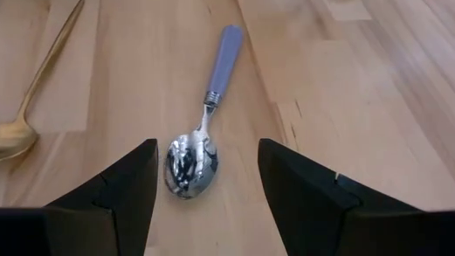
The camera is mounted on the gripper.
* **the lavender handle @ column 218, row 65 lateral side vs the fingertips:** right
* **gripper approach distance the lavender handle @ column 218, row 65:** 0.131 meters
